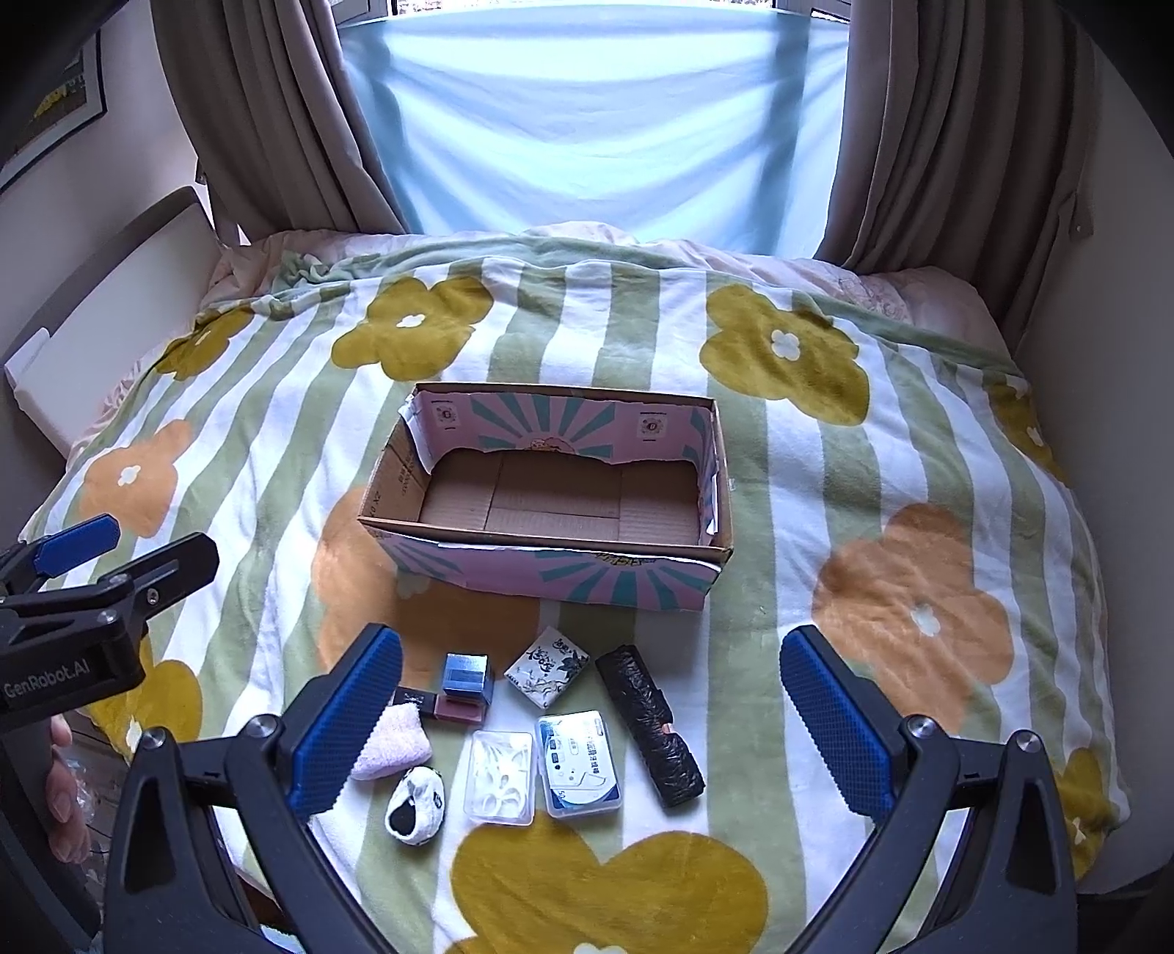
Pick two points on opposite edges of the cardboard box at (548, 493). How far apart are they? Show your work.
Actual span ≈ 20.2 cm
Opposite edges: (540, 596), (558, 387)
Apparent span = √((558 − 540)² + (596 − 387)²) = 210 px
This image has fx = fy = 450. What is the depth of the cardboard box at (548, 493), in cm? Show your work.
Distance from the camera = focal length × actual span / apparent span = 450 × 20.2 / 210 = 43.3 cm
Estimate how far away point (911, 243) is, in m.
0.633
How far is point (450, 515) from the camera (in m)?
0.467
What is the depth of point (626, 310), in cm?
62.2
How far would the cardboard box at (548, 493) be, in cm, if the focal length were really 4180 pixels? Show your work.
Distance from the camera = focal length × actual span / apparent span = 4180 × 20.2 / 210 = 402.1 cm
